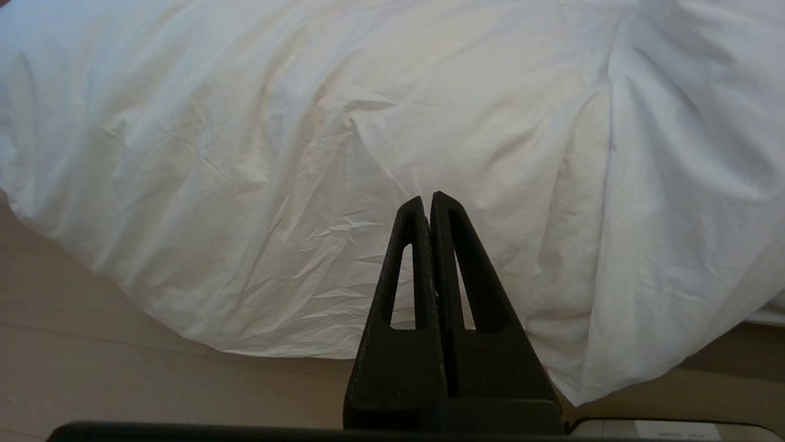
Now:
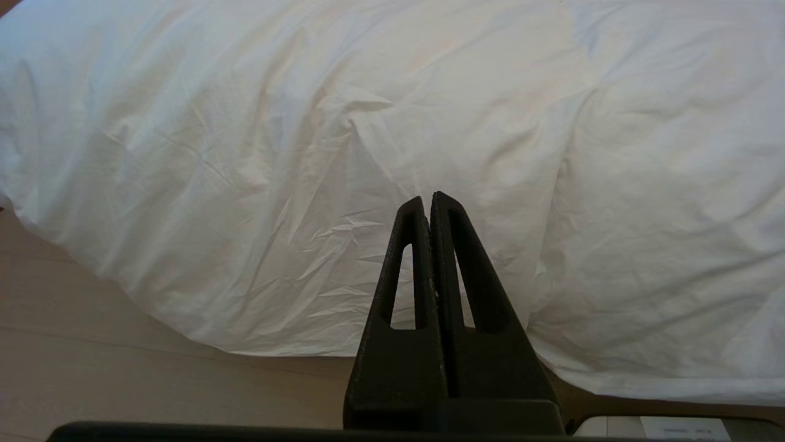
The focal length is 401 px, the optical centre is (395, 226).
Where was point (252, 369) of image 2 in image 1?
[247, 369]
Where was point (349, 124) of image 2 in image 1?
[350, 123]
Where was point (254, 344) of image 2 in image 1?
[249, 342]
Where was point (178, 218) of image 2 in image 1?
[175, 214]
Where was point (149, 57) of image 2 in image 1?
[149, 52]
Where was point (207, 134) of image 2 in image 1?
[206, 130]
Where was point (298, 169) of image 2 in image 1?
[297, 167]
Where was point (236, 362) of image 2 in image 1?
[230, 361]
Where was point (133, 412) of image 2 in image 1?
[125, 410]
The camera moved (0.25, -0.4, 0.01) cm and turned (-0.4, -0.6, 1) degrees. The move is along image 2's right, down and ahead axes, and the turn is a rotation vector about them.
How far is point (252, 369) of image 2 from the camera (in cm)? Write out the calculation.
Same point in image 1: (247, 369)
Lens distortion: small
Without the rotation = (247, 369) rotated by (0.4, 0.6, -1) degrees = (255, 368)
Shift in x = 255 - 252 = 3 px, too small to triangulate
Estimated depth ≈ 86.0 cm
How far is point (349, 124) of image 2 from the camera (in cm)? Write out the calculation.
Same point in image 1: (350, 123)
Lens distortion: small
Without the rotation = (350, 123) rotated by (0.4, 0.6, -1) degrees = (352, 121)
Shift in x = 352 - 349 = 3 px, too small to triangulate
Estimated depth ≈ 44.2 cm
